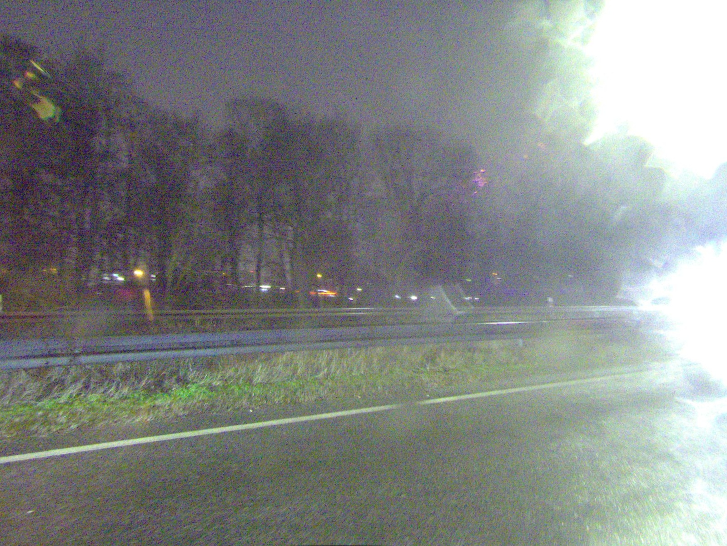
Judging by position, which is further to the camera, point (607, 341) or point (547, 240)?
point (547, 240)

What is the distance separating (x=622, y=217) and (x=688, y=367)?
59783mm

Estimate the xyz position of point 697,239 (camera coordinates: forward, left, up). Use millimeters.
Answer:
(14741, -10567, 1031)

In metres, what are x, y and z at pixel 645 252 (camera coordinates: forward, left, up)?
(34.88, -21.26, 1.47)

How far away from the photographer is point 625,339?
423 inches

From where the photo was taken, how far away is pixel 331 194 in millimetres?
22743

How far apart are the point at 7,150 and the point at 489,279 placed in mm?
55615

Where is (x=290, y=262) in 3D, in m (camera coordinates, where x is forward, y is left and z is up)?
(25.40, 4.22, 0.58)

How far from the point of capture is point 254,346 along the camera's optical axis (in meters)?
6.04

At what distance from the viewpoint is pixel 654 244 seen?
34583 mm

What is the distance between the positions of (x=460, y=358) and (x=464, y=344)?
1.15m

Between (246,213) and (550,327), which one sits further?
(246,213)

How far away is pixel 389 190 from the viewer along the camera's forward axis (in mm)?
21903

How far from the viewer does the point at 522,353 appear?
28.7ft

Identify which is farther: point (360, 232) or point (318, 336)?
point (360, 232)

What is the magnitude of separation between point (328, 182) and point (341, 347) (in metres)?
17.1

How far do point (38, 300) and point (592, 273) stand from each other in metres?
38.3

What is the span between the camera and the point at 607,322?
33.9 ft

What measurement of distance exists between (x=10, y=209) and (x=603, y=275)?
137 ft

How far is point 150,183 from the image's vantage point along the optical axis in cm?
1866

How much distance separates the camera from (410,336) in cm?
740

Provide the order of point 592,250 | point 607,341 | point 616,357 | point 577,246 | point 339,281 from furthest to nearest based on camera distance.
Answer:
point 592,250 > point 577,246 > point 339,281 > point 607,341 > point 616,357

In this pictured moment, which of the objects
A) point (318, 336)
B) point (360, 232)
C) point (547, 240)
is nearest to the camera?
point (318, 336)
